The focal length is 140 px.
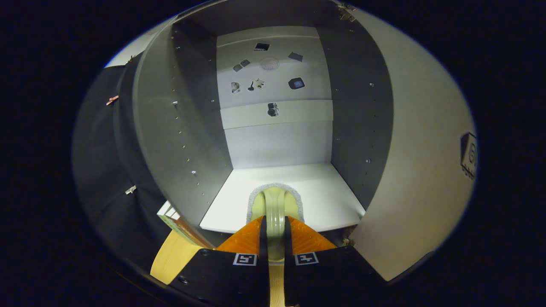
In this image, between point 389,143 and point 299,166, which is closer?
point 389,143

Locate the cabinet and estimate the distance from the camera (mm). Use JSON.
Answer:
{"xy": [183, 128], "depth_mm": 220}

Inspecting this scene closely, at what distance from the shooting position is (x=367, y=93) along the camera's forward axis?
0.180 m

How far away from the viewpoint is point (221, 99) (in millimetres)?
383

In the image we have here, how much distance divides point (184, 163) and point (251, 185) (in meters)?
0.195

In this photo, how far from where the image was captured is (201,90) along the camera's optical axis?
278 millimetres

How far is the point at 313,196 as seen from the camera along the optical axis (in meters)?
0.291

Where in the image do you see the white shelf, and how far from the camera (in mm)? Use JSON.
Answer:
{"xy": [324, 192], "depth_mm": 302}

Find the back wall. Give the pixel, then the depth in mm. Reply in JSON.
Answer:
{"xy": [277, 140], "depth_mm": 433}

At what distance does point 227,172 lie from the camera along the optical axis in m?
0.421

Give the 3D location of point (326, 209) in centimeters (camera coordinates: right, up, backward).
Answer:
(9.9, -11.5, -24.5)

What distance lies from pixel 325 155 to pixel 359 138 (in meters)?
0.202

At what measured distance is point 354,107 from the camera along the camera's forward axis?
245mm

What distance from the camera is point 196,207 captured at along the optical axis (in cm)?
23.0

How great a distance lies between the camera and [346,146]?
1.053ft

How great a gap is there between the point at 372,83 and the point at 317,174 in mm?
304

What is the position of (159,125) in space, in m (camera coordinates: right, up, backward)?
(-0.179, 0.059, -0.154)

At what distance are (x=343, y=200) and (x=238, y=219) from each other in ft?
0.723

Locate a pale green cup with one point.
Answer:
[275, 207]

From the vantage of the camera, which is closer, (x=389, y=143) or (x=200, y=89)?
(x=389, y=143)

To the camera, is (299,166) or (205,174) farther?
(299,166)
